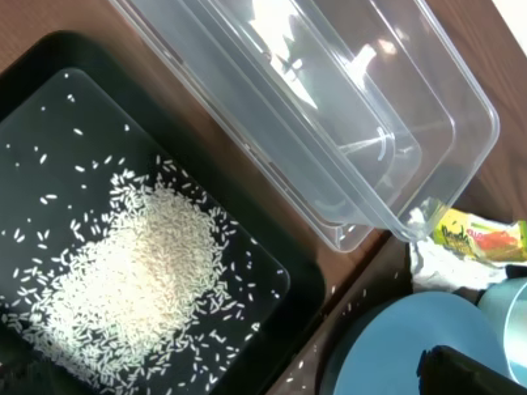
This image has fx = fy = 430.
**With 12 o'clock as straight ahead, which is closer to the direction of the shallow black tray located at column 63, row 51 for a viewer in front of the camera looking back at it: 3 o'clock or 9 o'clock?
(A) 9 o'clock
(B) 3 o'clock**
B

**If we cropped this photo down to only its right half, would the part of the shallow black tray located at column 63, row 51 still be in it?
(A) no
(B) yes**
A

